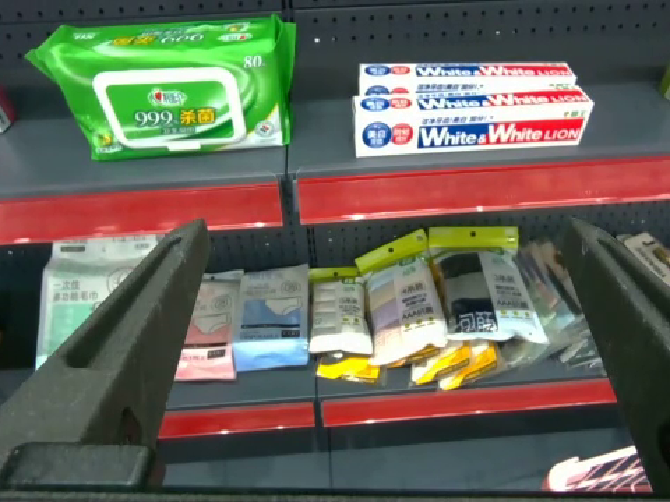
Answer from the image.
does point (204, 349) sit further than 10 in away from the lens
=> Yes
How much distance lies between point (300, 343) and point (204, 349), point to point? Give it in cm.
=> 14.7
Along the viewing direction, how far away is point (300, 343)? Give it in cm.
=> 69.6
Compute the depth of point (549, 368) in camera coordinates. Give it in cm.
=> 66.7
